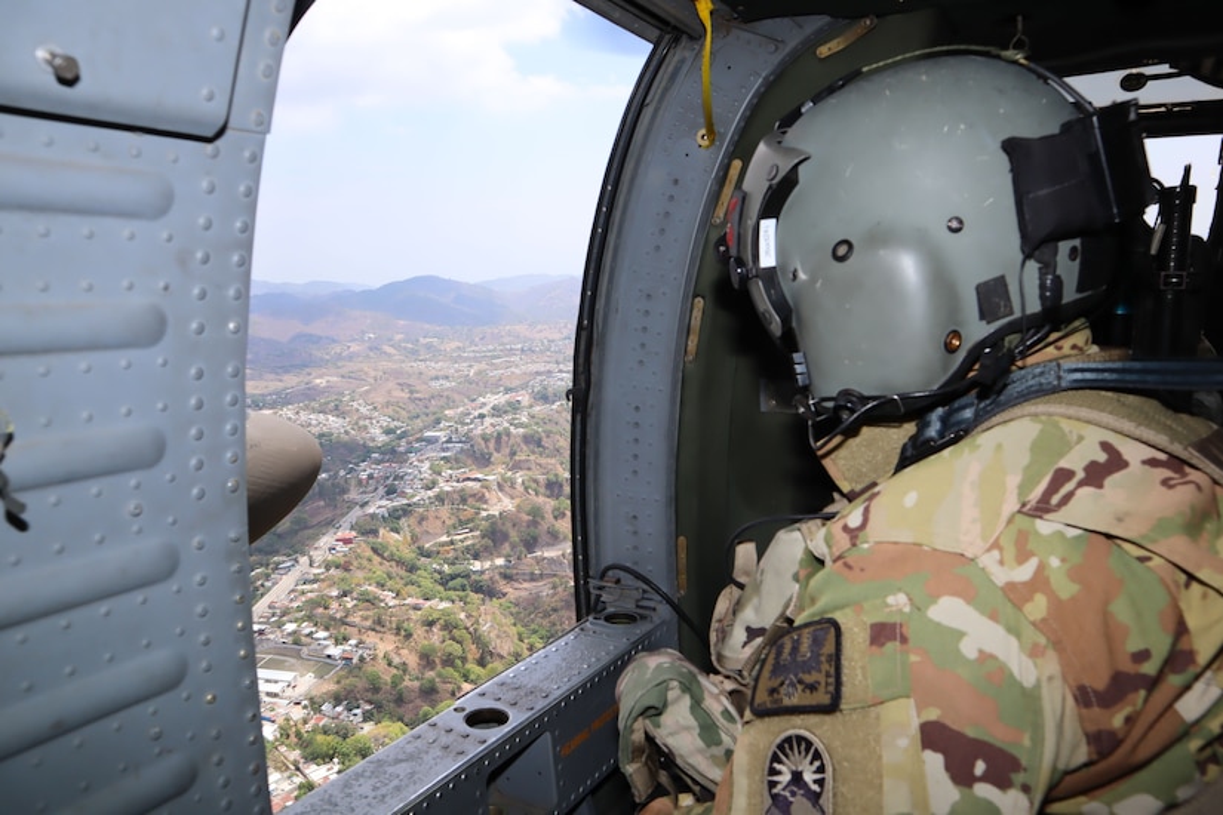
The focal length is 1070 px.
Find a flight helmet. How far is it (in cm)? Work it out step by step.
Location: (930, 223)
Edge pixels: (758, 308), (1134, 119)
Apparent size = √((1134 − 758)² + (308 − 119)²) = 421 px
Real size ≈ 31.8 cm
Depth = focal length × real size ÷ apparent size = 1070 × 31.8 ÷ 421 = 80.8 cm
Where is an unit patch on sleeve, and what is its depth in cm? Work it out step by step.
Location: (801, 672)
Edge pixels: (765, 714), (838, 624)
Apparent size = √((838 − 765)² + (714 − 624)²) = 116 px
Real size ≈ 7.8 cm
Depth = focal length × real size ÷ apparent size = 1070 × 7.8 ÷ 116 = 71.9 cm
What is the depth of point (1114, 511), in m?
0.695
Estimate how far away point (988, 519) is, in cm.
71.1
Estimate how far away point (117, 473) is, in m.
0.710
